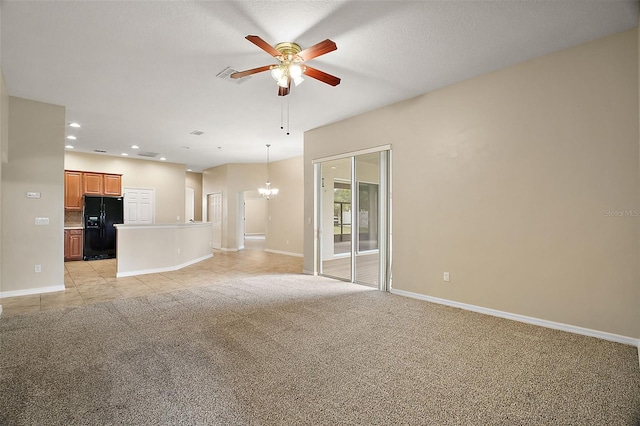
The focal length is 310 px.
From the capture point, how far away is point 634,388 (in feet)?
7.32

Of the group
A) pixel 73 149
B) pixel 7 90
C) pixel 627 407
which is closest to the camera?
pixel 627 407

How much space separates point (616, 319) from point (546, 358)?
101cm

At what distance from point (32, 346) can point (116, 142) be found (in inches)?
232

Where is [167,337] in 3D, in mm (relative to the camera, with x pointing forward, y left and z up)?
(3129, 1549, -1265)

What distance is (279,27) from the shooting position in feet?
9.49

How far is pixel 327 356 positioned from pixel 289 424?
0.92m

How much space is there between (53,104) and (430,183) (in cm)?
605

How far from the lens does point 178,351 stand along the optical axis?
111 inches

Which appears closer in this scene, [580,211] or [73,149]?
[580,211]

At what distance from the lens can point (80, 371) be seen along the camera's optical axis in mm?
2441

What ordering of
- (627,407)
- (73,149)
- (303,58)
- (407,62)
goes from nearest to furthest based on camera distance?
1. (627,407)
2. (303,58)
3. (407,62)
4. (73,149)

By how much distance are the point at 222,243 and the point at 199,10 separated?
9.22m

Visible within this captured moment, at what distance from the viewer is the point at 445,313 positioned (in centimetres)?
391

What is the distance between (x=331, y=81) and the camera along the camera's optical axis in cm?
321

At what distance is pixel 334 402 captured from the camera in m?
2.05

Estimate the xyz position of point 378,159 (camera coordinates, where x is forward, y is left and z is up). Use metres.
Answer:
(5.27, -1.00, 0.91)

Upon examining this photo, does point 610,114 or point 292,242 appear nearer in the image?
point 610,114

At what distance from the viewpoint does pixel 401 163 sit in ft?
15.9

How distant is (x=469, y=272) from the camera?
4.05 m

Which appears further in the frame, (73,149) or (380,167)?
(73,149)

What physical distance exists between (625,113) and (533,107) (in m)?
0.79

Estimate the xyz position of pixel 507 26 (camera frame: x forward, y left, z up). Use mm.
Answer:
(2885, -1756, 1747)
